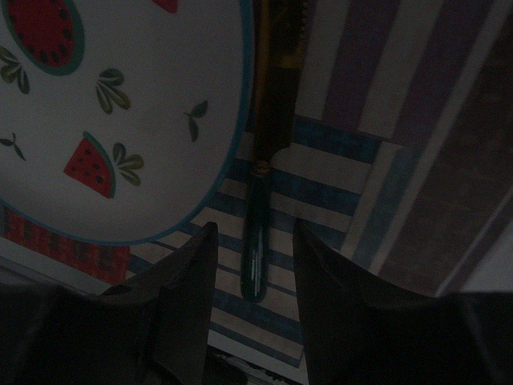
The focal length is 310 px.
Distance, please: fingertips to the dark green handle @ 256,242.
The distance separating the dark green handle @ 256,242 from the fingertips is 0.9 cm.
